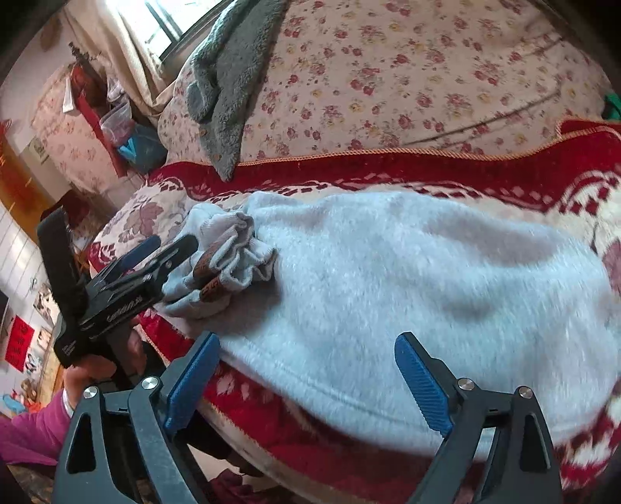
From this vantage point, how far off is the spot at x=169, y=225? around 24.7 inches
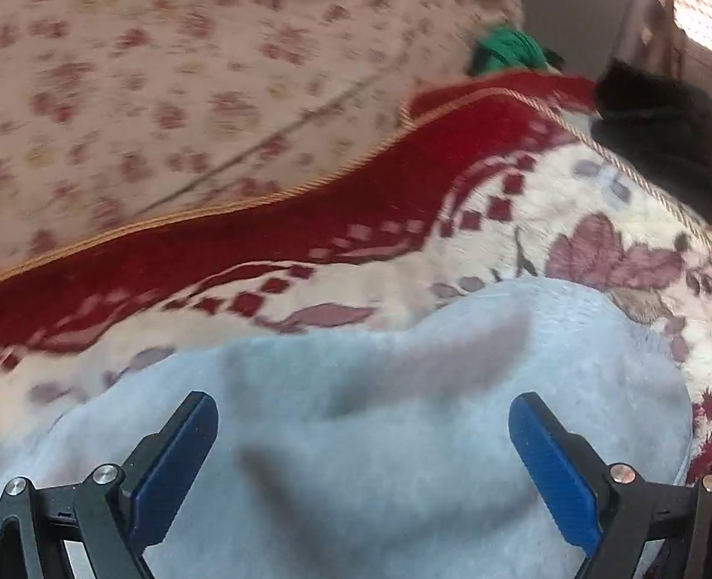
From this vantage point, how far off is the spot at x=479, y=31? around 18.0 inches
